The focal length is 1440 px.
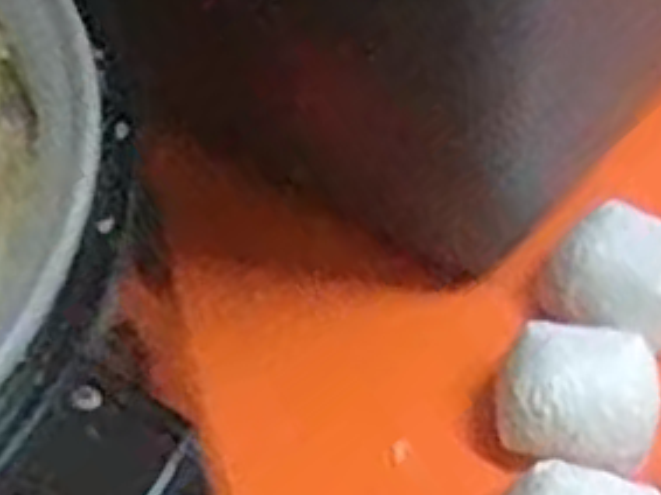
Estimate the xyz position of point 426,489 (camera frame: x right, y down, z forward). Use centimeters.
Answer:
(4.9, 12.4, 73.2)

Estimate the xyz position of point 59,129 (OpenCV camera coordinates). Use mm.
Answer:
(-82, -35, 447)

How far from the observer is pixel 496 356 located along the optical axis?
0.755m

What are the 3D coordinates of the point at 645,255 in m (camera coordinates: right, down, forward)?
(0.165, 0.004, 0.742)

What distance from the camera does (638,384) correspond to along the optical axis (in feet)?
2.339

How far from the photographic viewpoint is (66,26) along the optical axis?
0.467 m

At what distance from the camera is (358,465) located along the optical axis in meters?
0.727

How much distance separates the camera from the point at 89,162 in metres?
0.430

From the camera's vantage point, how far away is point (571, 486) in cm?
65.4

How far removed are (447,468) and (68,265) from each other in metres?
0.367

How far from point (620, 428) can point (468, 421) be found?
0.082 metres

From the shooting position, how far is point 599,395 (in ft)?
2.309

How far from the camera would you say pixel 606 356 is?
2.324 ft

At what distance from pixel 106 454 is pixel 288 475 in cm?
32.8

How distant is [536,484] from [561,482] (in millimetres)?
16

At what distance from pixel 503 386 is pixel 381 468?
0.075 m

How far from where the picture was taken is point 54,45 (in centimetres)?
46.7
